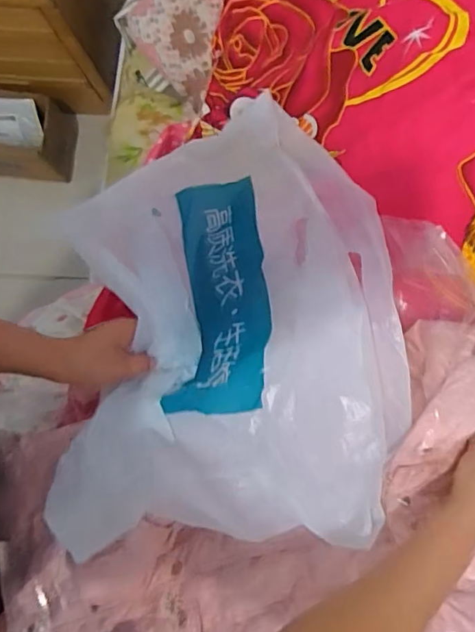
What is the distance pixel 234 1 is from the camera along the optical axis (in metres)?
0.81

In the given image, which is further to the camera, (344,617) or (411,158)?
(411,158)

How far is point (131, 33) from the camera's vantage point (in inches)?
38.52

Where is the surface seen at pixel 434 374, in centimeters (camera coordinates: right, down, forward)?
(21.4, 6.3, 55.5)

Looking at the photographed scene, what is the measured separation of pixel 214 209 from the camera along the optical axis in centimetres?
74.5

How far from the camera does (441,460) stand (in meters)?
0.52

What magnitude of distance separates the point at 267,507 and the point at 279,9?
69.8 cm

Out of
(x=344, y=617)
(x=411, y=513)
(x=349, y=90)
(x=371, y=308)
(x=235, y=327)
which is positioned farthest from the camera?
(x=349, y=90)

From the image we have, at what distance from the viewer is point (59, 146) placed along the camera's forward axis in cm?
151.2

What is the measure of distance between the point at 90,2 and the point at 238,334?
131.9cm

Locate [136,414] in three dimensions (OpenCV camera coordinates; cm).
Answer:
(-9.7, 9.6, 54.7)

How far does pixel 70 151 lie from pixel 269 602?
1343 mm

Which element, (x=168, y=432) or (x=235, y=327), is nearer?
(x=168, y=432)

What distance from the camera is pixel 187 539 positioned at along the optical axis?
0.68 meters

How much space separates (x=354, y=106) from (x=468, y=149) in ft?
0.65

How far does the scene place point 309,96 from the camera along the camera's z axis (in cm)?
75.5

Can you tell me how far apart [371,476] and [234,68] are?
2.164ft

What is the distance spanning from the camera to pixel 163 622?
0.65 meters

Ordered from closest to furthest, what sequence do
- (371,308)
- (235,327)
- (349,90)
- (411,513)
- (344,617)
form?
1. (344,617)
2. (411,513)
3. (371,308)
4. (235,327)
5. (349,90)

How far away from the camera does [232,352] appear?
585mm

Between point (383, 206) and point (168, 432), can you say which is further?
point (383, 206)

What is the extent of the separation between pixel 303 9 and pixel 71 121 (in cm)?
98.7

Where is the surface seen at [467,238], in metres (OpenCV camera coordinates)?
(0.282, -0.095, 0.617)
